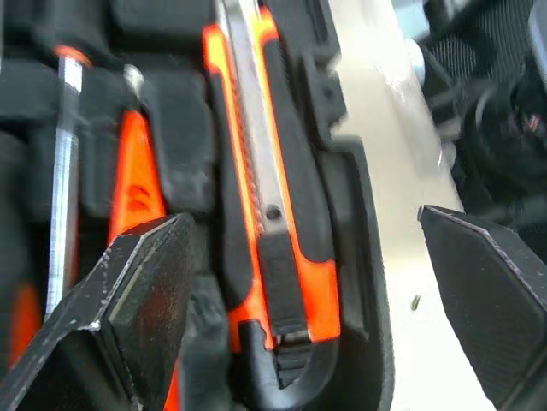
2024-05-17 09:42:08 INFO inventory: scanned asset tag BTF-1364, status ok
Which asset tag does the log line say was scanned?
The scanned asset tag was BTF-1364.
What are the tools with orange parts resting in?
They are resting in a black molded tray with shaped recesses.
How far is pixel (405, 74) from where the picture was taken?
Roughly 183 mm.
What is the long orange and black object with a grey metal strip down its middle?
It is a utility knife.
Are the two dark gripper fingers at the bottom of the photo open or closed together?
The gripper fingers are open, with a wide gap between them.
